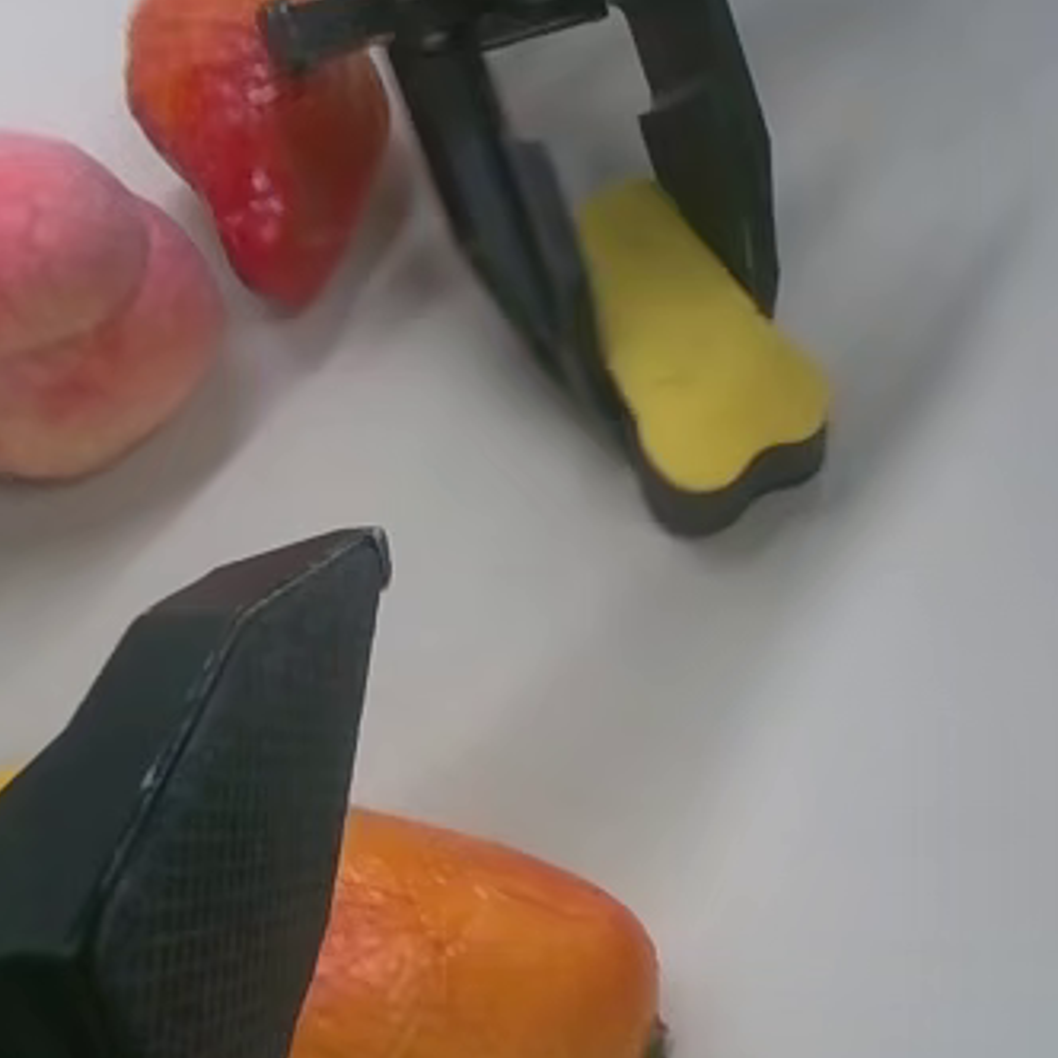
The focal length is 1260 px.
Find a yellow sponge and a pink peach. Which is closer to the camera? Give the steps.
Yellow sponge: pixel (728, 406), depth ≈ 22.5 cm
Pink peach: pixel (33, 313), depth ≈ 20.3 cm
Depths: 20.3 < 22.5
Closer to the camera: pink peach
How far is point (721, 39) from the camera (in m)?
0.22
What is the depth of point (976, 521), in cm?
23.7
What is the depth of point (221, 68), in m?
0.23
